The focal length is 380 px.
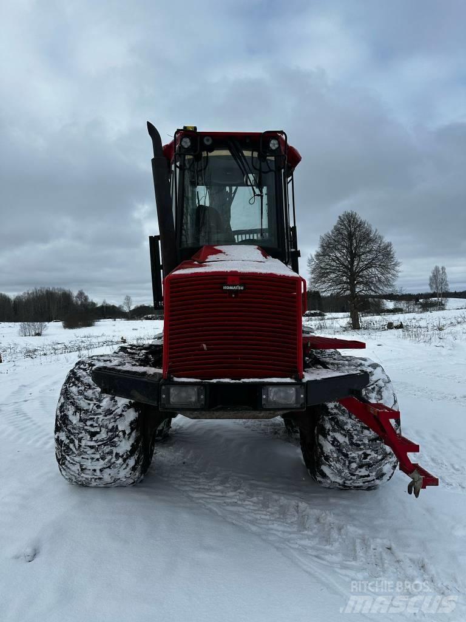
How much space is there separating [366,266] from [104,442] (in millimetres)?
25135

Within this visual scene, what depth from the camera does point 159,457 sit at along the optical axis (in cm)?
415

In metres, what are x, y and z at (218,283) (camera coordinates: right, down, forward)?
(-0.10, -0.19, 2.74)

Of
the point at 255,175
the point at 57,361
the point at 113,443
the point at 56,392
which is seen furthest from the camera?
the point at 57,361

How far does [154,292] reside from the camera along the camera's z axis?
13.8ft

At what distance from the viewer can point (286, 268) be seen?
3.05 m

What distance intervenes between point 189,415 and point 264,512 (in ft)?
3.43

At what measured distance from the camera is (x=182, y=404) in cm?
259

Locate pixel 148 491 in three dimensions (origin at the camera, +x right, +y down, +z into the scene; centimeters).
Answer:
(-73, 156, 330)

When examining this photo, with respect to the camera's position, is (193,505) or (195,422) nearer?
(193,505)

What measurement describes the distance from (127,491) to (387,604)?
2085mm

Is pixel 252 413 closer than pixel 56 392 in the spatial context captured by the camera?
Yes

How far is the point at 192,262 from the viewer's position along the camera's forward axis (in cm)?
322

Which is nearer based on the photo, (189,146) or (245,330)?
(245,330)

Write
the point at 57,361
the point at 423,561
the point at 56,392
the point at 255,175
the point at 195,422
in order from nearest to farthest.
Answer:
the point at 423,561 → the point at 255,175 → the point at 195,422 → the point at 56,392 → the point at 57,361

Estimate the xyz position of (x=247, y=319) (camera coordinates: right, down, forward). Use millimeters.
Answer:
(102, 63, 2719)

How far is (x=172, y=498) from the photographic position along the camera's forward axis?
3.20 meters

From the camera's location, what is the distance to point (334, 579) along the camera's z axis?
2.28 m

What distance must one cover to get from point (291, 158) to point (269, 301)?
206 cm

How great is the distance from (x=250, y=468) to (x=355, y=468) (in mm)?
1191

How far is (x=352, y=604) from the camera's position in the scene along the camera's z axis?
6.85ft

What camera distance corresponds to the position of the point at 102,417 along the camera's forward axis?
308 cm

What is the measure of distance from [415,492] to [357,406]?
650mm
